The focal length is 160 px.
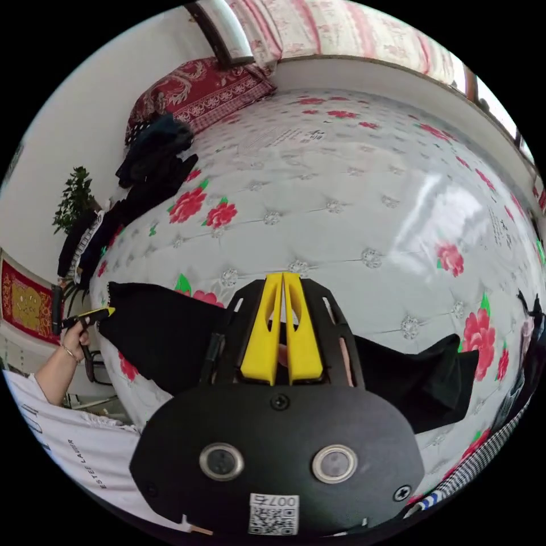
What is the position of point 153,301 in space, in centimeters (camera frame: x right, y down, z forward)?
(-28.8, 5.6, 31.5)

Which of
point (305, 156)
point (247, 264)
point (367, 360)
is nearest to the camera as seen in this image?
point (367, 360)

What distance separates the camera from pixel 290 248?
287mm

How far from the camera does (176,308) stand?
29.2cm

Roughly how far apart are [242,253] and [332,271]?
0.17 m

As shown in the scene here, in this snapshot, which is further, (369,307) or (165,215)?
(165,215)

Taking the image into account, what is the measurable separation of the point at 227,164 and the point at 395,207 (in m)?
0.54

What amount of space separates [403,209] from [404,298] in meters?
0.20

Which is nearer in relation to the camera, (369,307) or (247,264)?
(369,307)

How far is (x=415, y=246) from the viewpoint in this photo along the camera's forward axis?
22.9 cm

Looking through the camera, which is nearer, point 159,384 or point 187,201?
point 159,384

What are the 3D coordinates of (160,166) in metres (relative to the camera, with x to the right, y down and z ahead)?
(-0.500, -0.490, 0.494)

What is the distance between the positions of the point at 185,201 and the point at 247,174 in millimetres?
225

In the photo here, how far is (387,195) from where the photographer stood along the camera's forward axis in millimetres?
281

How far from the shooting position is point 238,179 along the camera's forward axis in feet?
1.36

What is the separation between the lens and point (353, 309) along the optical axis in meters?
0.23

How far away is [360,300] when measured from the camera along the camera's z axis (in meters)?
0.23

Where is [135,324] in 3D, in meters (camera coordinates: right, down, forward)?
(-0.351, 0.117, 0.305)

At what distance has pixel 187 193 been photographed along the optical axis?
1.530 feet

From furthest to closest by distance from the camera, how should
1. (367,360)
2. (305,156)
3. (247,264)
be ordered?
(305,156)
(247,264)
(367,360)

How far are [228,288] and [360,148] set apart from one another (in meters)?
0.57

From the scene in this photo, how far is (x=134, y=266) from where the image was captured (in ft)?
1.33

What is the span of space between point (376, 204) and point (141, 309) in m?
0.60
